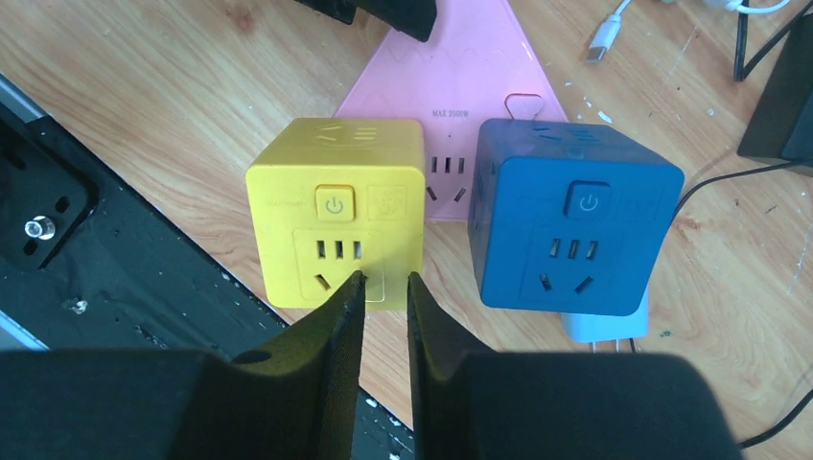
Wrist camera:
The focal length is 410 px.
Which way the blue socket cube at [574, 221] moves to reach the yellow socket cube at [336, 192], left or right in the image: left.
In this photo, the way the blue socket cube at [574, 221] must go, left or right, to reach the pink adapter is left.
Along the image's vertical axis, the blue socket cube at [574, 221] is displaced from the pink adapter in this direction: down.
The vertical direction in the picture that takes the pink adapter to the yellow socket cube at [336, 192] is down.
